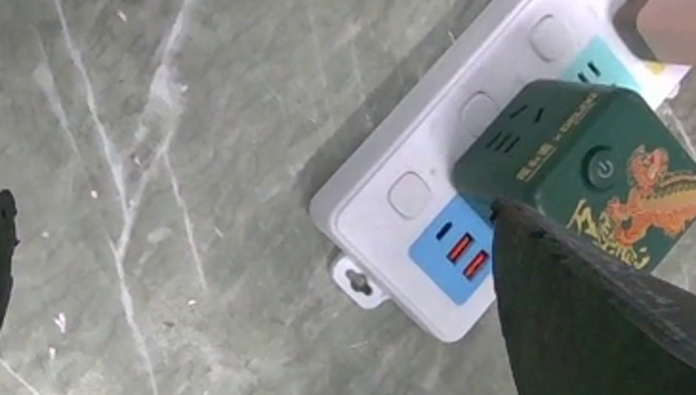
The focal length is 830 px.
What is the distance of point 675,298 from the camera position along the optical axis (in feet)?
0.338

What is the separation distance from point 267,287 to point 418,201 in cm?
7.1

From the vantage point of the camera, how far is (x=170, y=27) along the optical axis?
303mm

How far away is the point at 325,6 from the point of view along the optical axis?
32.3cm

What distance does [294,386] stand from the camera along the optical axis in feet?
1.143

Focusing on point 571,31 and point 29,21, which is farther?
point 571,31

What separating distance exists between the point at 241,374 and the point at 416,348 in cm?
7.8

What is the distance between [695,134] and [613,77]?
8.3 centimetres

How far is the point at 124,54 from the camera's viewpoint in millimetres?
299

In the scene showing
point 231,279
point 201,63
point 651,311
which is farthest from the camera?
point 231,279

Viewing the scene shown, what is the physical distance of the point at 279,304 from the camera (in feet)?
1.113

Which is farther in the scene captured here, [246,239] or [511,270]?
[246,239]

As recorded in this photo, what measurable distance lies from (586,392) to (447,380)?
27.1cm

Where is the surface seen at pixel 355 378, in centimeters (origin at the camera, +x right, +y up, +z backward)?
(0.2, -7.6, -35.8)

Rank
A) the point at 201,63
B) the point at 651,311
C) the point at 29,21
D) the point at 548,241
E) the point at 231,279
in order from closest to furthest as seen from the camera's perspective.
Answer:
1. the point at 651,311
2. the point at 548,241
3. the point at 29,21
4. the point at 201,63
5. the point at 231,279

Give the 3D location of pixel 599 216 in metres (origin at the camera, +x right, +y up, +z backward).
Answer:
(0.081, -0.006, -0.277)

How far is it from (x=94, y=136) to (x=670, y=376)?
25.3cm

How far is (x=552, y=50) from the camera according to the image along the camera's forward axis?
327mm

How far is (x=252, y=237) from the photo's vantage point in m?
0.330

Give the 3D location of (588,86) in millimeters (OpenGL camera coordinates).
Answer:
(82, 38, -286)

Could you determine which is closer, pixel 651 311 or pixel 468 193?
pixel 651 311

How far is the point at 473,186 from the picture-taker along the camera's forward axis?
0.305 meters

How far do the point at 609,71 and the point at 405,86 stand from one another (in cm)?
8.2
